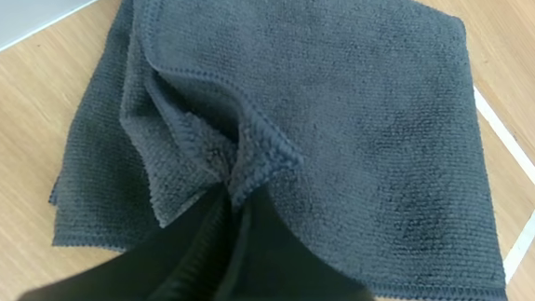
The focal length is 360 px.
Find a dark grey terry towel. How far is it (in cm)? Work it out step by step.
Pixel: (248, 72)
Opposite edges: (92, 78), (479, 138)
Size in the image = sqrt((479 - 92)^2 + (138 - 78)^2) = 392 px
Real size: about 19.7 cm
Depth = focal length * real size / size in the image = 360 * 19.7 / 392 = 18.1 cm
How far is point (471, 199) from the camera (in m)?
0.169
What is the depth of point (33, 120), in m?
0.169
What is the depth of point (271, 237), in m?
0.079
